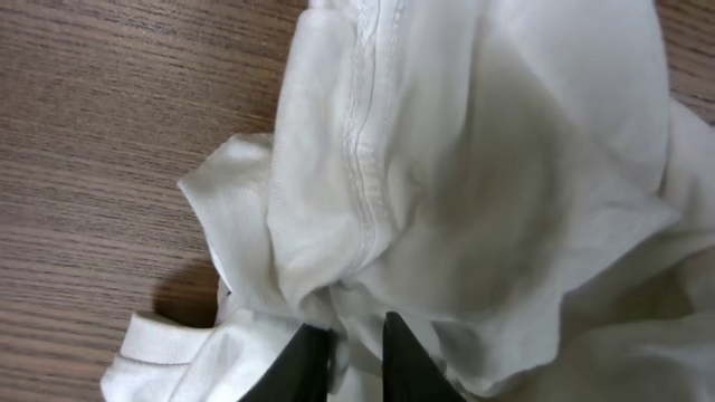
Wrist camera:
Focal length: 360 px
- I'm wondering how far the point at (x=314, y=168) is from the point at (x=511, y=287). In meters, please.
= 0.062
- How far does the point at (x=416, y=317) sit from the point at (x=411, y=60)? In meters, please.
= 0.071
- Using depth, how far is the point at (x=265, y=241) from the point at (x=136, y=133)? In meters, please.
= 0.053
